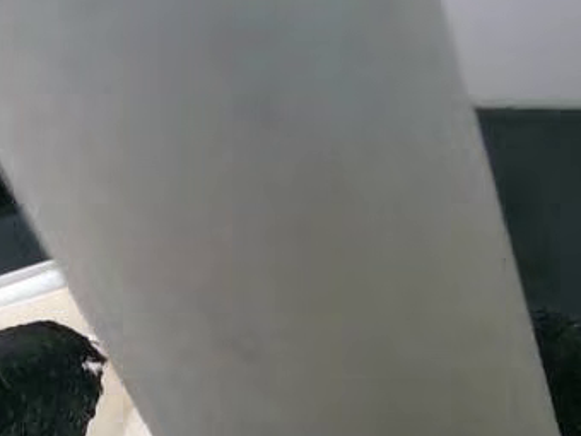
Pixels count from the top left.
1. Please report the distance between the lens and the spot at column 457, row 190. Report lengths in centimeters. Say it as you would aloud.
six centimetres
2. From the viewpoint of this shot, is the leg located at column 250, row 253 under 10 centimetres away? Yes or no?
yes
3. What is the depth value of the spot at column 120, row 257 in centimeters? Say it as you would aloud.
six centimetres
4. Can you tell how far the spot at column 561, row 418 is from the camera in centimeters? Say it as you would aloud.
eight centimetres
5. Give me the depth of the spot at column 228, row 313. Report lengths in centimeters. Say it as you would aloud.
five centimetres
